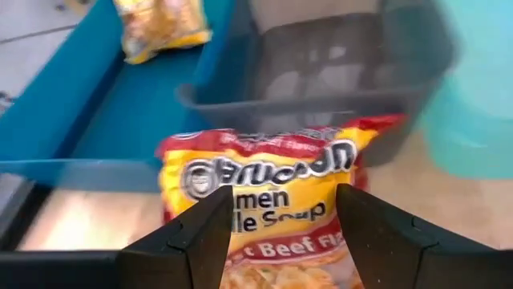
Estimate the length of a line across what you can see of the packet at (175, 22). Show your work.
Real size ~ 9.9 cm
Opposite edges: (124, 32), (204, 18)
Apparent size = sqrt((204 - 124)**2 + (32 - 18)**2) = 81 px
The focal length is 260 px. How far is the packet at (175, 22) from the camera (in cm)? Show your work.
Distance = focal length * real size / apparent size = 260 * 9.9 / 81 = 31.8 cm
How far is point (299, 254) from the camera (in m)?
0.107
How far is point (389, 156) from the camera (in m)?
0.169
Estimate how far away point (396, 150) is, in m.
0.167
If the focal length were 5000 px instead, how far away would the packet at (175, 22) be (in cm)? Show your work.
Distance = focal length * real size / apparent size = 5000 * 9.9 / 81 = 611.1 cm
